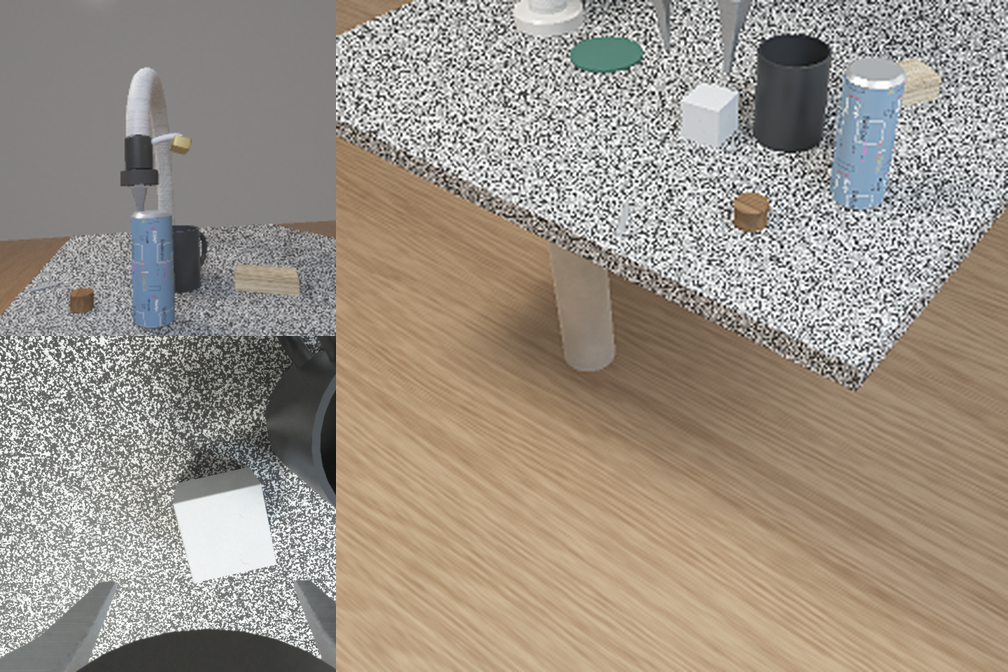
From the lens, the block located at (x=224, y=524) is about 20.0cm away.
The depth of the surface at (x=8, y=574) is 26.5cm.
In this image, the depth of the surface at (x=244, y=410) is roughly 22.7cm.
